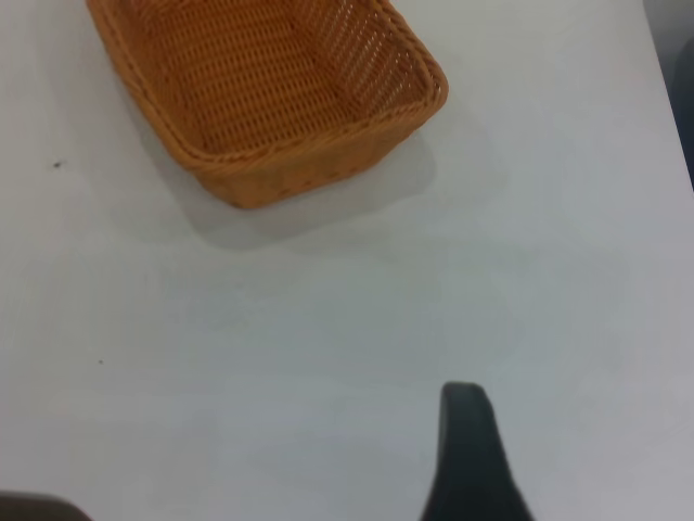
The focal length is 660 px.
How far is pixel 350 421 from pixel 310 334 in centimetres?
6.5

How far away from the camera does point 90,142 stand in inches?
20.14

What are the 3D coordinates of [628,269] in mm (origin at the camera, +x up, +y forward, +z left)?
(-3, 501, -216)

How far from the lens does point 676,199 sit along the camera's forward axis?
1.763 ft

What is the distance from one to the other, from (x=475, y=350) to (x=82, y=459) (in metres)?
0.26

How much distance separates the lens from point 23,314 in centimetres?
44.1

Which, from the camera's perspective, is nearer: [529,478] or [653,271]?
[529,478]

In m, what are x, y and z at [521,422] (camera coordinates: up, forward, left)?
(-0.103, 0.436, -0.118)

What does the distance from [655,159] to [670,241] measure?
8.1 cm

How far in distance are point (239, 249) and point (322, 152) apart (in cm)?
10.5

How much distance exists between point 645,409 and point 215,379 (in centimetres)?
28.8

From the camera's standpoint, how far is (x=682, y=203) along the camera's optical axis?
536 millimetres

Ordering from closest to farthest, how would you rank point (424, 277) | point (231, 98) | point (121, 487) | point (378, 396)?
point (121, 487) → point (378, 396) → point (424, 277) → point (231, 98)

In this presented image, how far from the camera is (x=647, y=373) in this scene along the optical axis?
0.46m

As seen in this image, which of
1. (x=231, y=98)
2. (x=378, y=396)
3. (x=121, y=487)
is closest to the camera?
(x=121, y=487)

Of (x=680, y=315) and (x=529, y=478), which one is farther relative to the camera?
(x=680, y=315)

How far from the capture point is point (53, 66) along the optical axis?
53.9 centimetres

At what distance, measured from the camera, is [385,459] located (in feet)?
1.37

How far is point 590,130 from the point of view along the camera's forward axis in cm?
56.5

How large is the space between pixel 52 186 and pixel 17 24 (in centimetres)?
17.5

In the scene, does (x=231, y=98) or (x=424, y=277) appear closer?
(x=424, y=277)

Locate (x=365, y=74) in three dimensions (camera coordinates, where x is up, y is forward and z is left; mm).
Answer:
(153, 527, -19)

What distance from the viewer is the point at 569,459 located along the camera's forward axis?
0.43 meters
